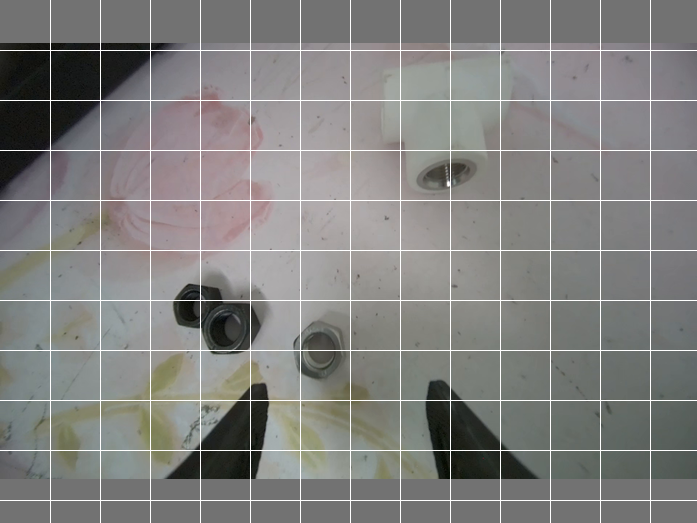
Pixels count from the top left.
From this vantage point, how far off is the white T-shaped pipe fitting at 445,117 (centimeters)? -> 12.1 cm
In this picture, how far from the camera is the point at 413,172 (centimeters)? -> 12.6 cm
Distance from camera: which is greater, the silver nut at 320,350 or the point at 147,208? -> The point at 147,208
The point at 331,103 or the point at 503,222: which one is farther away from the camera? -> The point at 331,103
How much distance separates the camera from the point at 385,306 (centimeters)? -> 13.5 cm
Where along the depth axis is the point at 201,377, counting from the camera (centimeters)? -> 13.4 cm
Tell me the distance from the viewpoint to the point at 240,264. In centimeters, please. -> 14.5 cm
